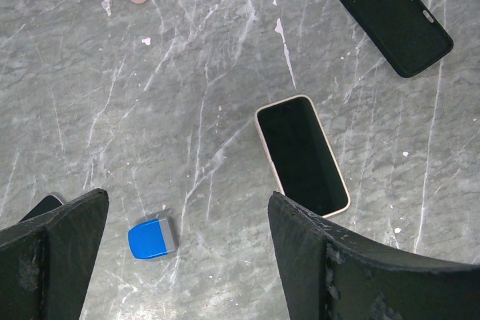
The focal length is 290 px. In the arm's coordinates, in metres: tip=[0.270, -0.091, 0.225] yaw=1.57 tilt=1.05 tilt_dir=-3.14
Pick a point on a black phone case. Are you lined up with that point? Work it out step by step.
Black phone case: at (412, 40)
Where the gripper would land, going straight down: (197, 203)
Error right in the picture ≈ 0.277 m
Error up in the picture ≈ 0.209 m
Picture right, in the arm's axes = (cos(yaw), sin(yaw)) = (cos(1.57), sin(1.57)) = (0.001, 1.000)
Picture up, in the arm's axes = (-sin(yaw), cos(yaw)) = (-1.000, 0.001)
Move = error right × picture right + error up × picture up = 0.277 × (0.001, 1.000) + 0.209 × (-1.000, 0.001) = (-0.209, 0.277) m
New position = tip + move = (0.270, -0.091) + (-0.209, 0.277) = (0.061, 0.186) m
Distance to move = √((-0.209)² + 0.277²) = 0.347 m
Lined up (within 0.02 m)? 0.347 ≥ 0.02, so no
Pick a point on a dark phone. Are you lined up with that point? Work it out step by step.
Dark phone: at (288, 125)
Where the gripper would land, going straight down: (197, 203)
Error right in the picture ≈ 0.112 m
Error up in the picture ≈ 0.096 m
Picture right, in the arm's axes = (cos(yaw), sin(yaw)) = (cos(1.57), sin(1.57)) = (0.001, 1.000)
Picture up, in the arm's axes = (-sin(yaw), cos(yaw)) = (-1.000, 0.001)
Move = error right × picture right + error up × picture up = 0.112 × (0.001, 1.000) + 0.096 × (-1.000, 0.001) = (-0.096, 0.112) m
New position = tip + move = (0.270, -0.091) + (-0.096, 0.112) = (0.174, 0.021) m
Distance to move = √((-0.096)² + 0.112²) = 0.148 m
Lined up (within 0.02 m)? 0.148 ≥ 0.02, so no
